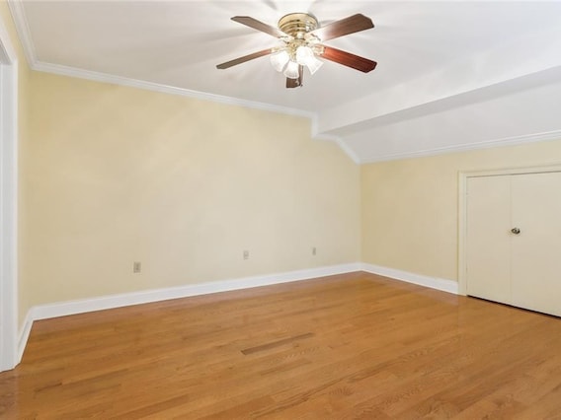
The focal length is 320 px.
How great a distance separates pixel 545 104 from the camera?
317 centimetres

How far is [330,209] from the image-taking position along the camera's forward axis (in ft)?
17.5

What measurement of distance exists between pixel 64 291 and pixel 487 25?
456 cm

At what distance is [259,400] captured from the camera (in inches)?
77.6

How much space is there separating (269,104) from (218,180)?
4.31 feet

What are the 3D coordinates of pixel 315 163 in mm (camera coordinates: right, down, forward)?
(560, -755, 5117)

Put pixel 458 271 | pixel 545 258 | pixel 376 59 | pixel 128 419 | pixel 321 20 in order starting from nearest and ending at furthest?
pixel 128 419
pixel 321 20
pixel 376 59
pixel 545 258
pixel 458 271

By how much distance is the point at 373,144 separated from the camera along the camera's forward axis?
5.04 metres

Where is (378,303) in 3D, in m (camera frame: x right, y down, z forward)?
(1.19, 1.13, 3.87)

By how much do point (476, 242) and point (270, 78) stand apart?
130 inches

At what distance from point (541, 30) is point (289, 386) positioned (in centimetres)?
330

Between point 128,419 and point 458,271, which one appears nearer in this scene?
point 128,419

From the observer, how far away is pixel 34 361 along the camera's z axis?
238 centimetres

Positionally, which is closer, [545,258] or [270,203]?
[545,258]

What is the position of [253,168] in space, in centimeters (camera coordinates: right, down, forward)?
(-39, -59, 449)

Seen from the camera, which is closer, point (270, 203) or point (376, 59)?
point (376, 59)

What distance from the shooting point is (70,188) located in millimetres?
3330

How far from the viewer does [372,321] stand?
327cm

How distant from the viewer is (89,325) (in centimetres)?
306

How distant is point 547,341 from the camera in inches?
112

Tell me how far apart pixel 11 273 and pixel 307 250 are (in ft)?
12.0

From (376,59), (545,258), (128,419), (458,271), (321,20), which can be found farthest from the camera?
(458,271)

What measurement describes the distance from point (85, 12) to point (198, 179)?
6.82 feet
